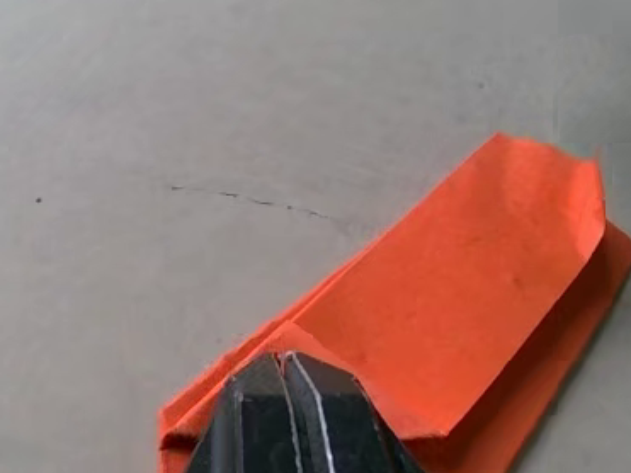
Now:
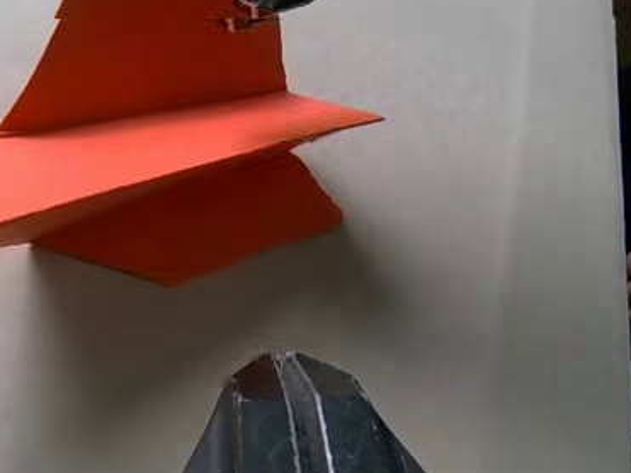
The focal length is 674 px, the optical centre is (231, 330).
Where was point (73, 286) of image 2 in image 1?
hidden
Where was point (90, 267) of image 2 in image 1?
hidden
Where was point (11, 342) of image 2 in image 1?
out of view
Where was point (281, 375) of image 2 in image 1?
on the gripper
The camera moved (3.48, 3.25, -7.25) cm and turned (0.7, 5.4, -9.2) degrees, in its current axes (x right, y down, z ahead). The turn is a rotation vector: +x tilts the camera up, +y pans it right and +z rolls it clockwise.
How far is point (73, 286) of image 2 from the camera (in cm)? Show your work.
Same point in image 1: hidden, so can't triangulate
Estimated depth ≈ 17.4 cm
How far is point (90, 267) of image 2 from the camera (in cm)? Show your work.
Same point in image 1: hidden, so can't triangulate
Estimated depth ≈ 17.9 cm
